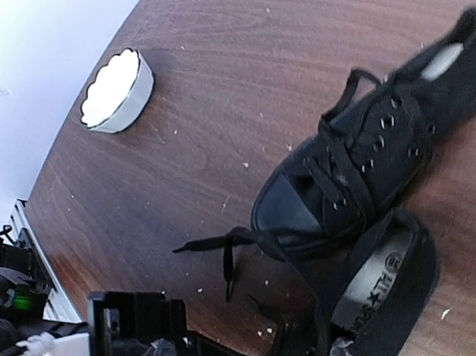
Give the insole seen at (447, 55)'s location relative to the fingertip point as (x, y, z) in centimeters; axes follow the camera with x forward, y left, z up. (10.2, -14.7, 14.7)
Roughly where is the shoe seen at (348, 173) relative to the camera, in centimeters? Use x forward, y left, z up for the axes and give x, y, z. (21.2, -6.9, 0.5)
